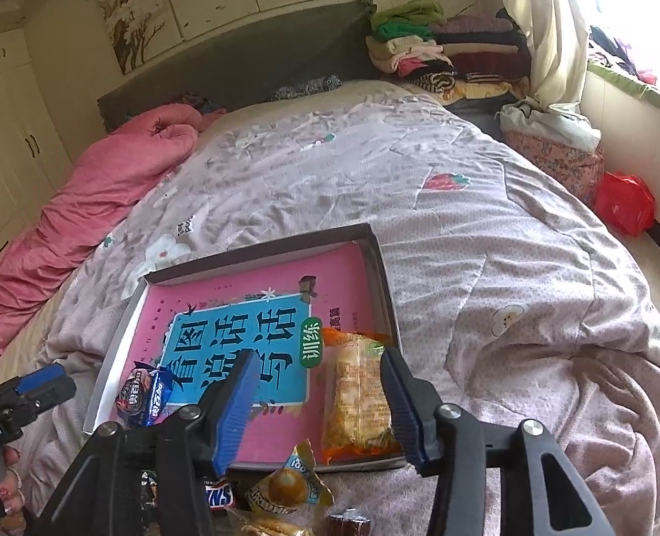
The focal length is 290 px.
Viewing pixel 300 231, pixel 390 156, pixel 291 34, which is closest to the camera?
pixel 300 231

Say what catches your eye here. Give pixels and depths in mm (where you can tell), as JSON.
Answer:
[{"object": "gold-wrapped sweet", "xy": [284, 484], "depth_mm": 123}, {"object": "red bag", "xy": [623, 204]}]

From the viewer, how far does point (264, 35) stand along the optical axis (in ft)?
4.842

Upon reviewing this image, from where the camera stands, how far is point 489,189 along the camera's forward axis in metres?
0.362

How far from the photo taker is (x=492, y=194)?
351 millimetres

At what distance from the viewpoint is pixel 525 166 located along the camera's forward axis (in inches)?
15.42

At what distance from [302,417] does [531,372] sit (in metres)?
0.186

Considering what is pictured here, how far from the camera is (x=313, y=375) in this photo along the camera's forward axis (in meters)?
0.223

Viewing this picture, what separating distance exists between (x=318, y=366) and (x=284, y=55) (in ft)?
6.603

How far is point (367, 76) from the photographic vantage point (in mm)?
1620

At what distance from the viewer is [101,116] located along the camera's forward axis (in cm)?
159.6

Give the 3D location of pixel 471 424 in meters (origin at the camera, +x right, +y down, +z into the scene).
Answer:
(0.039, 0.042, 0.065)

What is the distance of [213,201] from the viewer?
0.526 m

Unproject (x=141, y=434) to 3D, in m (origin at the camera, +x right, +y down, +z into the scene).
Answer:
(-0.055, 0.048, 0.062)

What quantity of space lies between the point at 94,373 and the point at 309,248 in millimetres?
331

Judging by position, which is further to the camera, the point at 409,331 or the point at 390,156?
the point at 390,156

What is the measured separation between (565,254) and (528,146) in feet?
3.927

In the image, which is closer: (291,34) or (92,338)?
(92,338)
